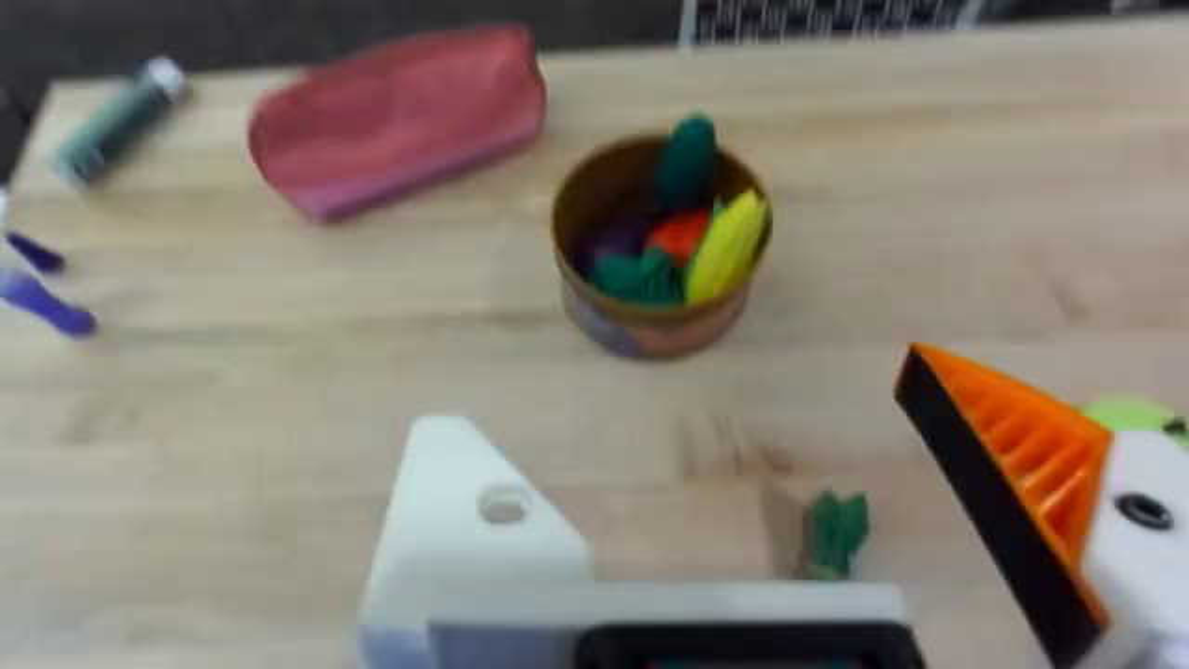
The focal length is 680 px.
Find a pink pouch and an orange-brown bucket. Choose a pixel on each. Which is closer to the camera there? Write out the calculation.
Pink pouch: at (398, 118), depth ≈ 52.9 cm
Orange-brown bucket: at (641, 331), depth ≈ 43.3 cm
Comparison: 43.3 < 52.9
Closer: orange-brown bucket
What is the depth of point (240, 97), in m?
0.617
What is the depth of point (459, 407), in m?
0.476
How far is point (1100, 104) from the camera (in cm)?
57.0
